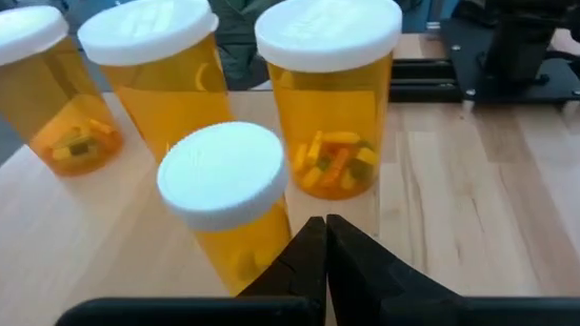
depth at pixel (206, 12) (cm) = 12
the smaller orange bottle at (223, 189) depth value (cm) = 7
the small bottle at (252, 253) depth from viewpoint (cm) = 7
